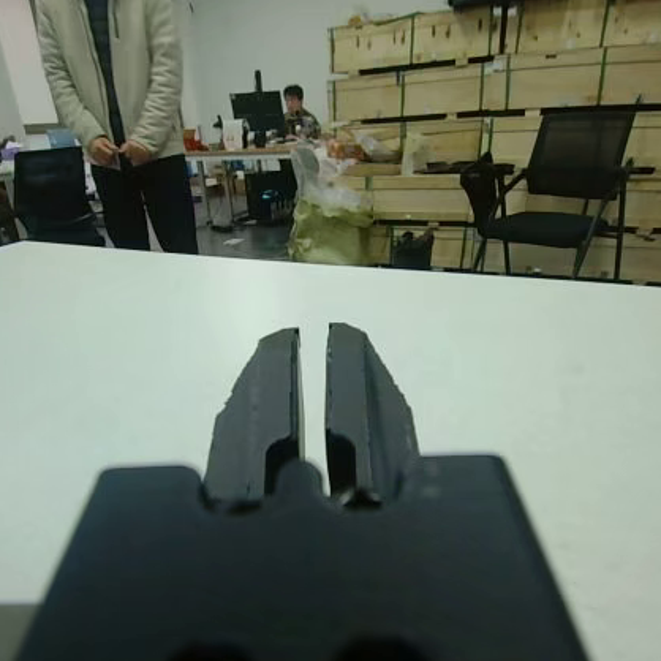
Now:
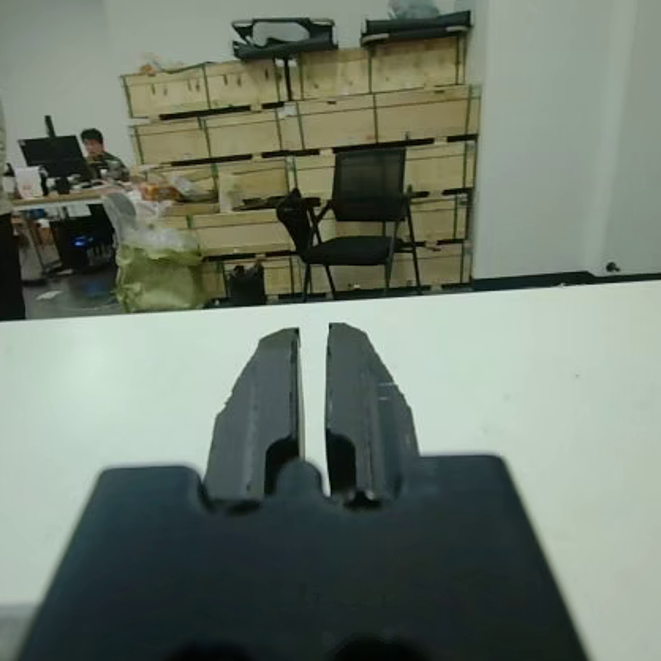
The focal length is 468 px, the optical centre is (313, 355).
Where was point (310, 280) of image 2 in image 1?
[483, 256]
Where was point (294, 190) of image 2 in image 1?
[486, 155]
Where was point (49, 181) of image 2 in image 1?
[250, 134]
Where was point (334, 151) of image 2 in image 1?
[542, 112]
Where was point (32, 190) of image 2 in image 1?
[234, 142]
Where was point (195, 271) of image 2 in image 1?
[364, 232]
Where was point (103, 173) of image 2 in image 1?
[297, 129]
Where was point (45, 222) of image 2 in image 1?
[241, 174]
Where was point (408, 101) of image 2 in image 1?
[648, 58]
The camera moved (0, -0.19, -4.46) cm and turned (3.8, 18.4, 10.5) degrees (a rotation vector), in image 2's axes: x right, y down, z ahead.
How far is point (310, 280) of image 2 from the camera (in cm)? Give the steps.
In image 1: (483, 256)
Lens distortion: small
Without the rotation = (483, 256) rotated by (-3.8, -18.4, -10.5) degrees = (309, 279)
Shift in x = 309 - 310 = -1 px, too small to triangulate
Estimated depth ≈ 282.7 cm
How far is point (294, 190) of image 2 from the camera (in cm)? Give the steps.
In image 1: (486, 155)
Lens distortion: small
Without the rotation = (486, 155) rotated by (-3.8, -18.4, -10.5) degrees = (294, 187)
Shift in y = 187 - 190 = -3 px, too small to triangulate
Estimated depth ≈ 297.2 cm
